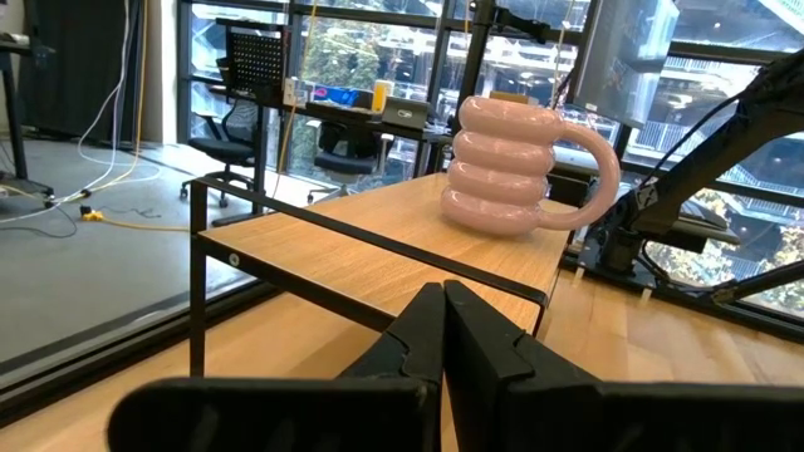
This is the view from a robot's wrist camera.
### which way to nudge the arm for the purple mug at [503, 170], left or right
It's right for the purple mug at [503, 170].

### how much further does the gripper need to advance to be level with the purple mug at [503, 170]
20.9 cm more.

